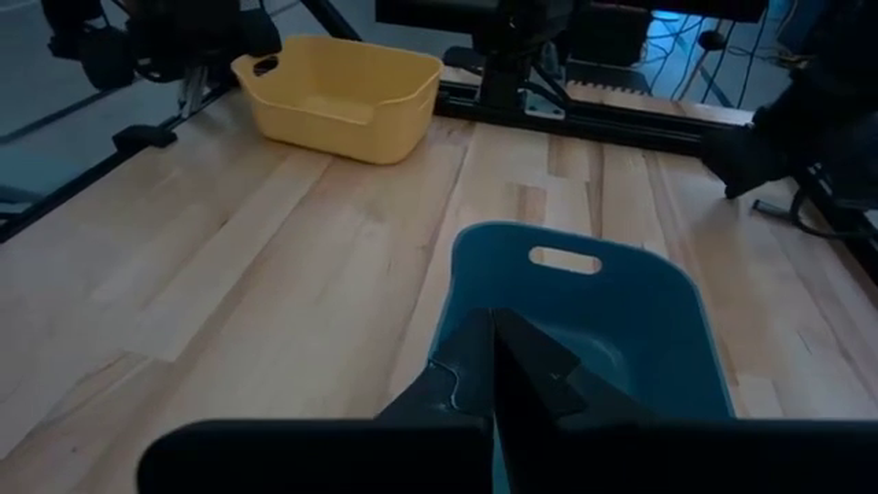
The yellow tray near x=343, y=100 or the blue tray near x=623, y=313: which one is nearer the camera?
blue tray
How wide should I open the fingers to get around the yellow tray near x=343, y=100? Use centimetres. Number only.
20.6
